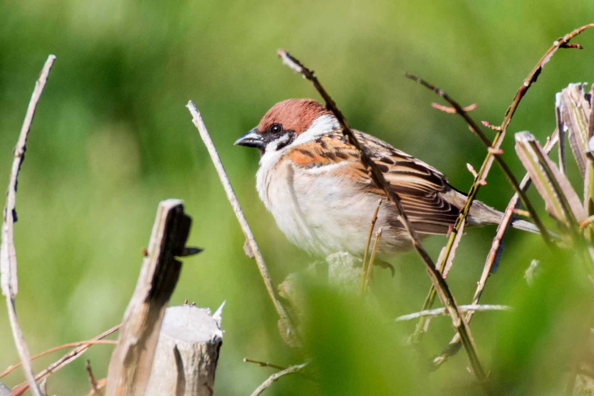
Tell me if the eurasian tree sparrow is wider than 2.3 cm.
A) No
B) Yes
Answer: B
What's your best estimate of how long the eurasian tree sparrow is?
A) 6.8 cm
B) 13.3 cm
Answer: B
